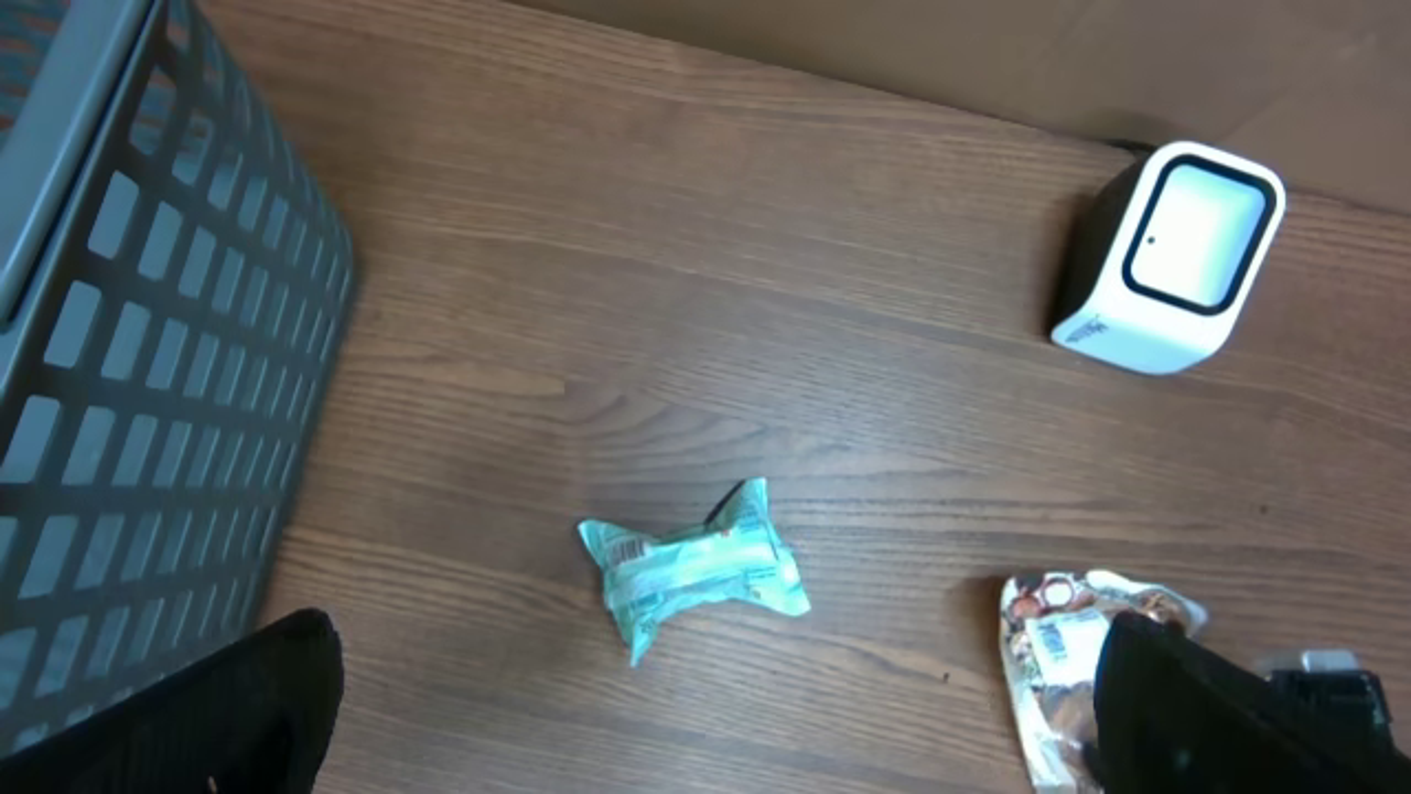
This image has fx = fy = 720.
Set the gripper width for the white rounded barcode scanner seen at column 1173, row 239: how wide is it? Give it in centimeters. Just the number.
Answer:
10.9
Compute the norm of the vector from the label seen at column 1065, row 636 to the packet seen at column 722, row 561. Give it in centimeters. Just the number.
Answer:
20.4
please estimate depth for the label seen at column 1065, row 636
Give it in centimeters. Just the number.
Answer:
41.0
